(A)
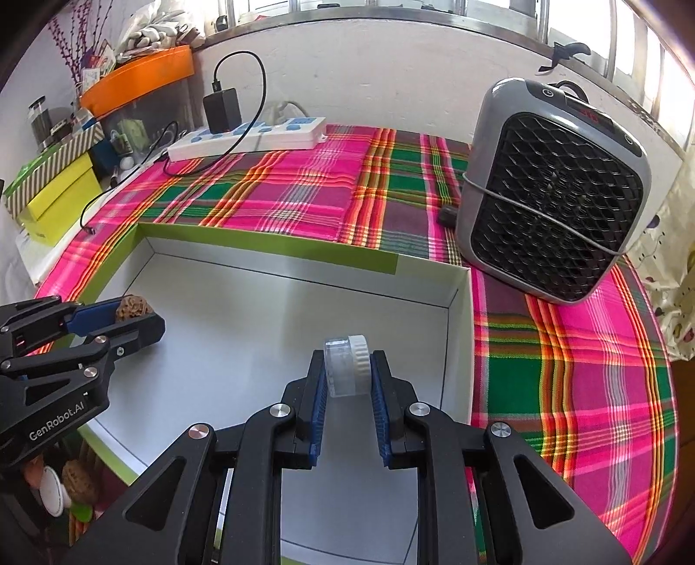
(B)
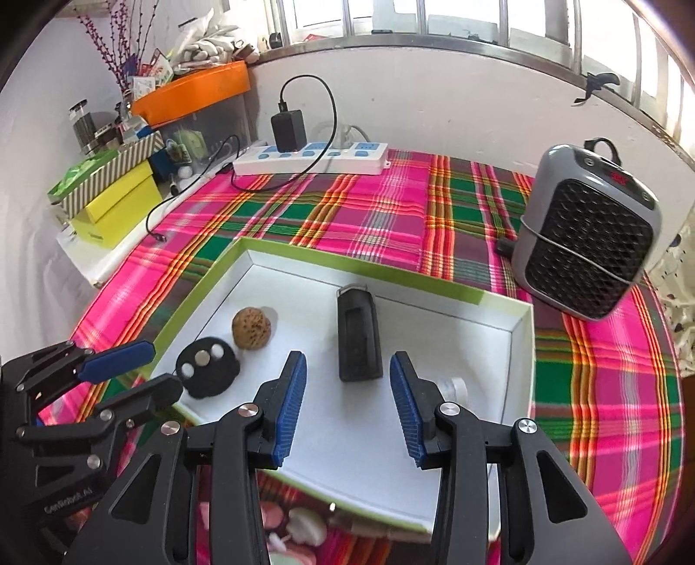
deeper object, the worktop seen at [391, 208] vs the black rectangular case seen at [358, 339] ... worktop
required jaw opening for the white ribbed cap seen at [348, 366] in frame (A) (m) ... 0.019
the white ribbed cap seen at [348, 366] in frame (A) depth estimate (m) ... 0.104
